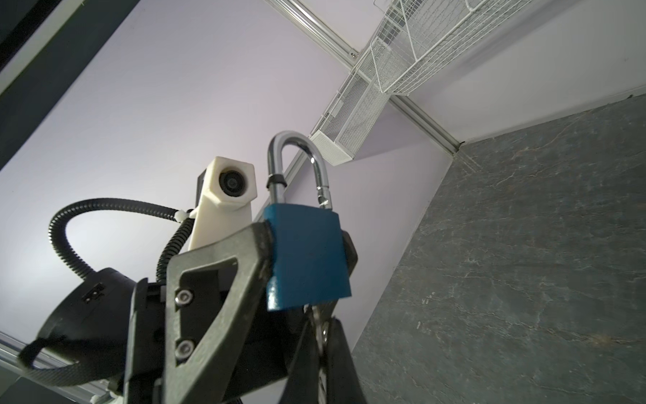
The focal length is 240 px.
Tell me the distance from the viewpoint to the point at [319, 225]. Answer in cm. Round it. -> 10 centimeters from the camera.
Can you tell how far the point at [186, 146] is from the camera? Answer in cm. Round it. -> I'd say 62 centimeters.
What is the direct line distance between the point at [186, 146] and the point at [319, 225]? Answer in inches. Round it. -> I get 25 inches.
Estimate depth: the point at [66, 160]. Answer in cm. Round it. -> 56 centimeters from the camera.
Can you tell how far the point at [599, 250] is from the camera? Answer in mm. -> 321 millimeters or so.
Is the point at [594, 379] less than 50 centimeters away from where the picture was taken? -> yes
